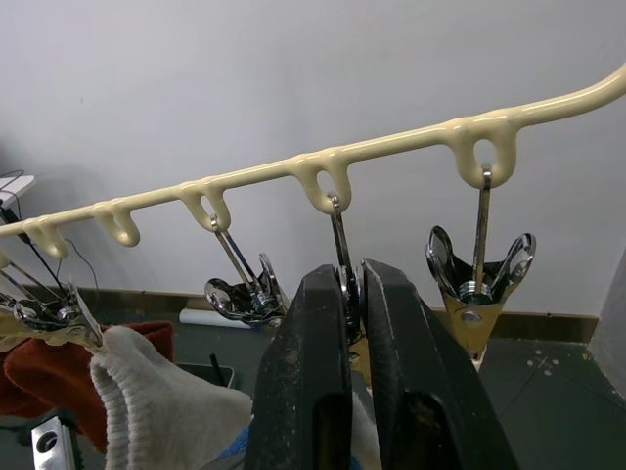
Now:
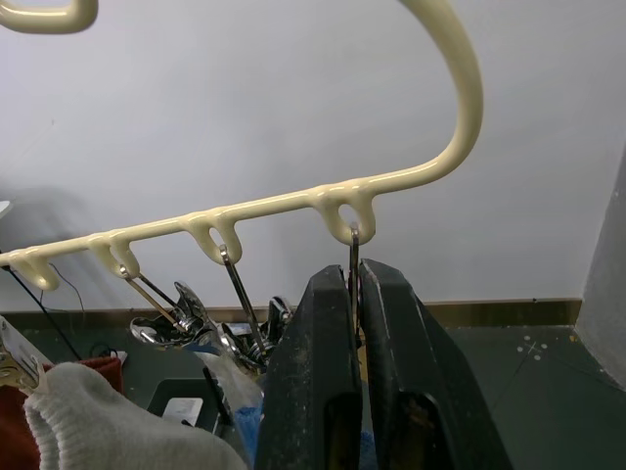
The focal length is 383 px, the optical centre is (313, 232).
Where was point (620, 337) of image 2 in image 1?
out of view
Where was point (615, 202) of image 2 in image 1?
out of view
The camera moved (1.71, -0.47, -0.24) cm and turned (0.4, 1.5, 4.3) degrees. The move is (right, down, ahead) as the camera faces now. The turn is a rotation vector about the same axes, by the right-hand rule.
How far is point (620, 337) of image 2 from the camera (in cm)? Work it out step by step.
Match in image 1: out of view, so can't triangulate
Depth ≈ 86.8 cm
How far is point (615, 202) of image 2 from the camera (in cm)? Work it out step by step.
Match in image 1: out of view, so can't triangulate
Depth ≈ 78.7 cm
